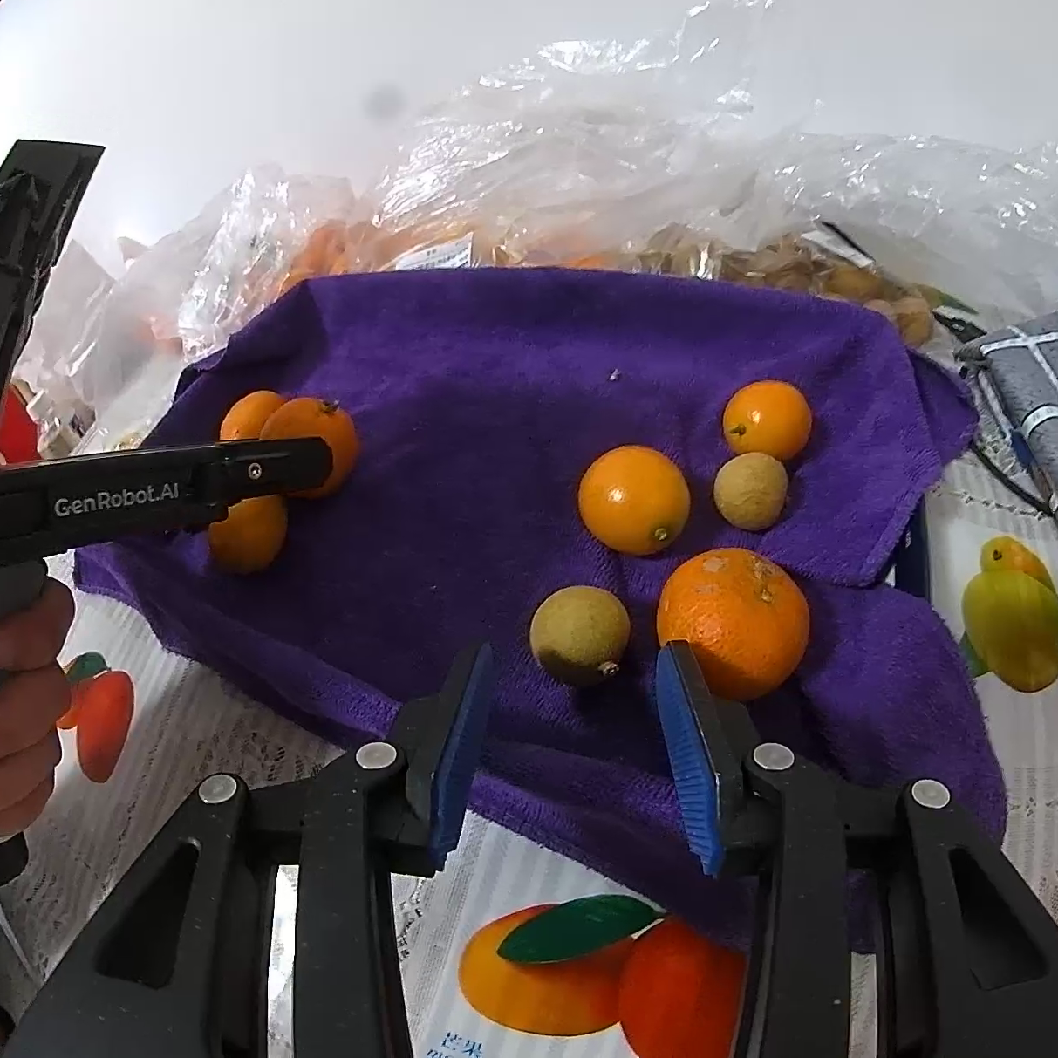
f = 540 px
[request] Which sits further from the lens, the rough-skinned orange at (734,623) or the small orange at (767,419)? Return JSON.
[reply] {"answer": "small orange"}
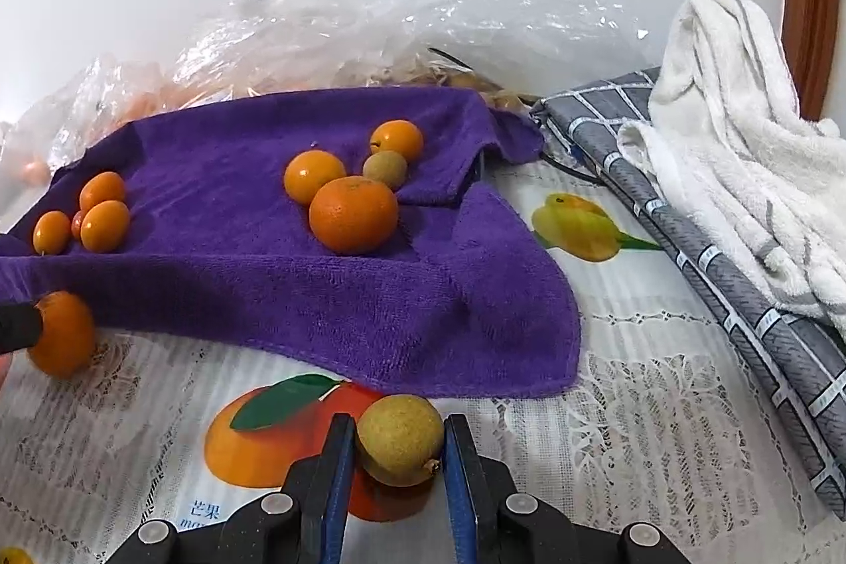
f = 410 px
[request] Which sits further from the lens, the mandarin at (62,332) or the small yellow-green fruit at (399,446)? Return JSON.
[reply] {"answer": "mandarin"}
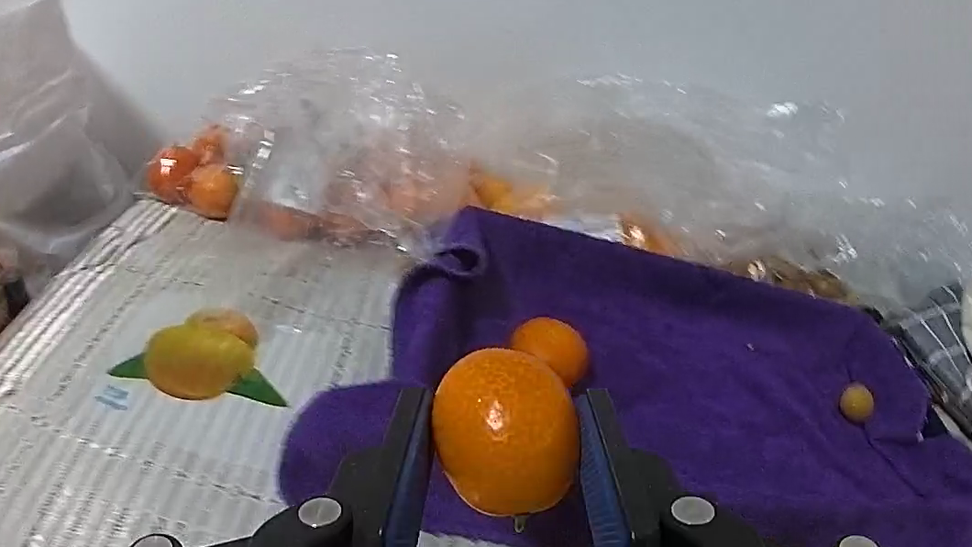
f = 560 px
[request] Which sits further from the lens, the purple towel at (705,385) or the orange tangerine at (505,431)? Return JSON.
[reply] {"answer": "purple towel"}
